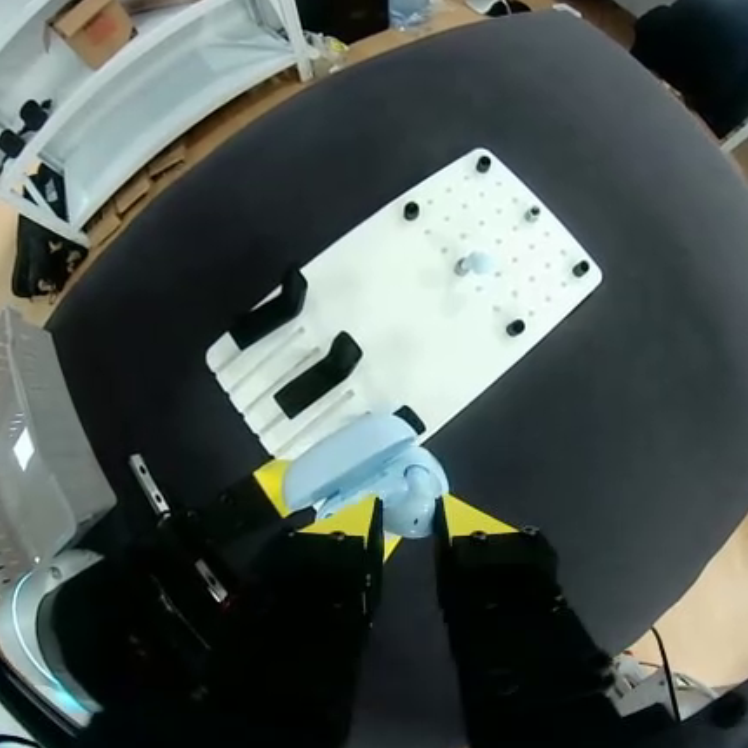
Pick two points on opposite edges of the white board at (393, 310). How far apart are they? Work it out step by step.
Actual size: about 15.9 cm
Opposite edges: (336, 242), (470, 402)
Size in pixels = sqrt((470 - 336)^2 + (402 - 242)^2) = 209 px
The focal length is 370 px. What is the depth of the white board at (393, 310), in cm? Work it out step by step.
Depth = focal length * actual size / size in pixels = 370 * 15.9 / 209 = 28.1 cm
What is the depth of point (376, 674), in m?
0.241
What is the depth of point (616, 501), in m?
0.269
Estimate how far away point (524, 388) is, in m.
0.271
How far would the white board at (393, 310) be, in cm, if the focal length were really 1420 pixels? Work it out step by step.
Depth = focal length * actual size / size in pixels = 1420 * 15.9 / 209 = 108.0 cm
